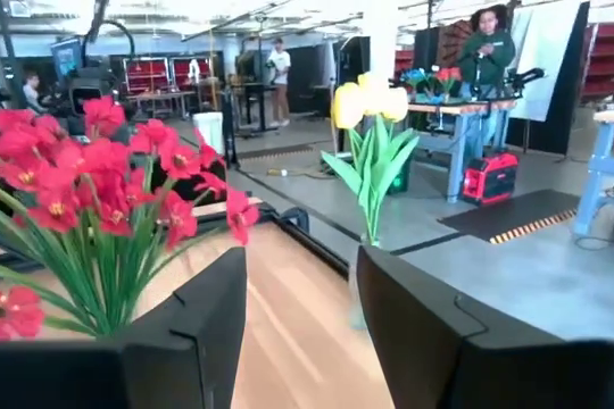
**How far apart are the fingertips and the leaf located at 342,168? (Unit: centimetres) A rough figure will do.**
around 32cm

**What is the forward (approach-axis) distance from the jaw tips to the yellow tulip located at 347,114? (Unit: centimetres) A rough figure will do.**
around 30cm

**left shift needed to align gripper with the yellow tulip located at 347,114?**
no

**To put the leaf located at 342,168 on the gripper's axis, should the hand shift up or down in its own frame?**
down

